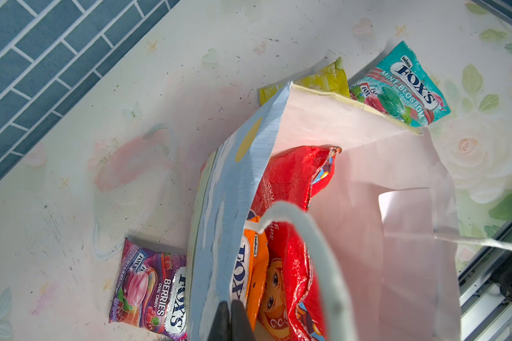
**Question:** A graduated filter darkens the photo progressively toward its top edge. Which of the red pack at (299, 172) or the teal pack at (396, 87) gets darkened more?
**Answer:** The teal pack.

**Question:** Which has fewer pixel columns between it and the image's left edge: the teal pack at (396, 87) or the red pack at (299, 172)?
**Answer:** The red pack.

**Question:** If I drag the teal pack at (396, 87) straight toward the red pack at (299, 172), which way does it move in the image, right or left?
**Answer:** Left.

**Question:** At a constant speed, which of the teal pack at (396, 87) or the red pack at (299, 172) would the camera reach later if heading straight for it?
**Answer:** The teal pack.

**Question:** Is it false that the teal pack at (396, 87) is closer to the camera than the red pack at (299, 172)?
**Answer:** Yes.

